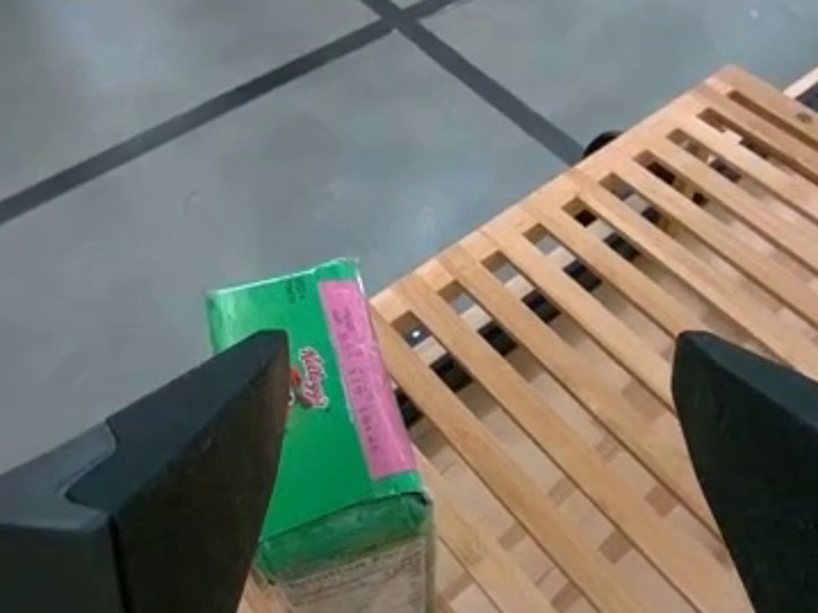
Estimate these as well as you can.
Could you work out how far sideways the hand needs to shift to line up with the green cereal box at 317,436? Roughly is fine. Say it as you would aloud.
left by three centimetres
For this image, determine the depth of the green cereal box at 317,436. Roughly is fine. Say it as you would aloud.
seventeen centimetres
